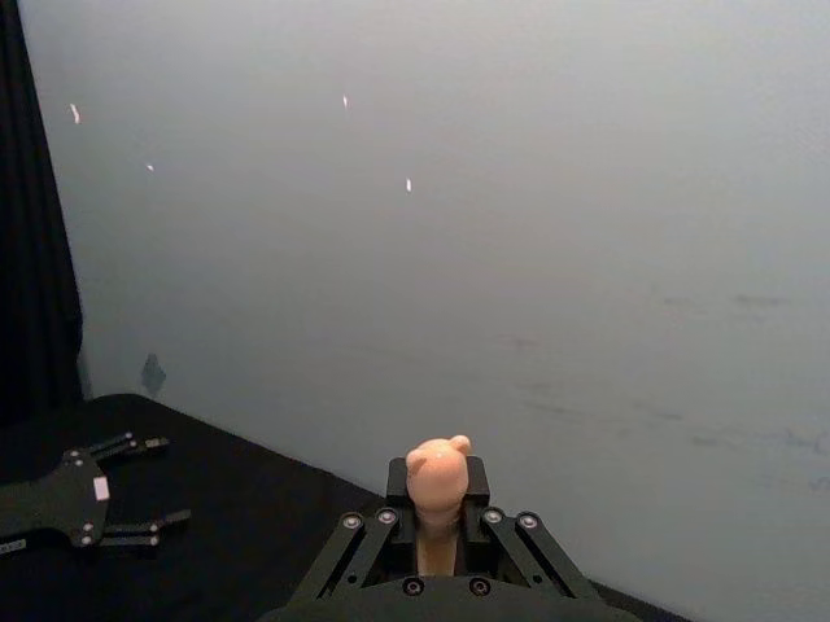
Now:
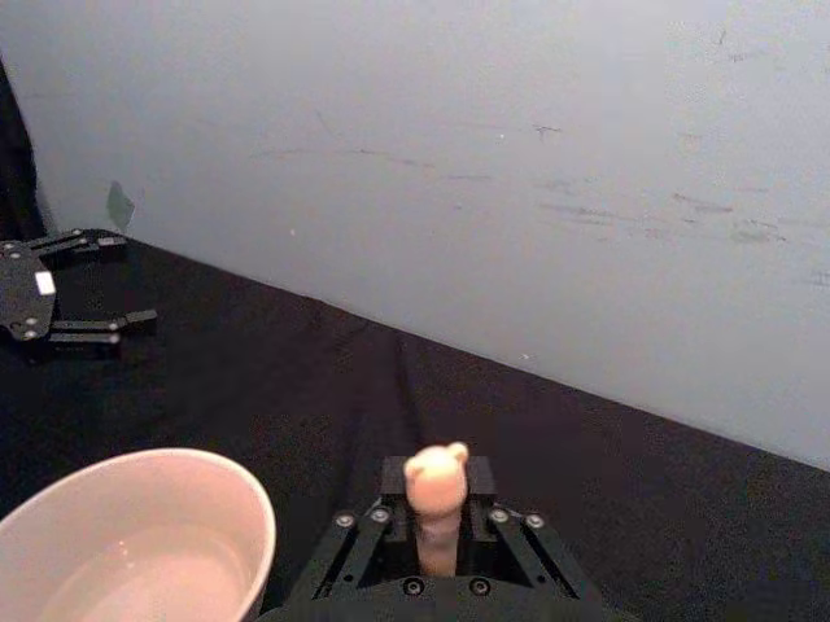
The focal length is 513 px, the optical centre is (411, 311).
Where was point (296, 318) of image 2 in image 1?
[309, 492]
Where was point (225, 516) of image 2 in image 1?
out of view
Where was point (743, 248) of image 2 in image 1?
[699, 450]
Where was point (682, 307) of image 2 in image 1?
[655, 498]
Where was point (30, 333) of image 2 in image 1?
[86, 539]
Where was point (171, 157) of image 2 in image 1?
[205, 338]
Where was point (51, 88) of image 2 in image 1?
[108, 276]
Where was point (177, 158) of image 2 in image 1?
[210, 340]
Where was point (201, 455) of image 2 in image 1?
out of view
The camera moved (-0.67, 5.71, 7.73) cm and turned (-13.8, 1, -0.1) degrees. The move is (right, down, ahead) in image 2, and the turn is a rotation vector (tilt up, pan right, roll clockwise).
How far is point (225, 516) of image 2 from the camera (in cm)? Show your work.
In image 1: out of view, so can't triangulate
Depth by eye: about 27.5 cm
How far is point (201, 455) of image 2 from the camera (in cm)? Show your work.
In image 1: out of view, so can't triangulate
Depth by eye: about 27.8 cm
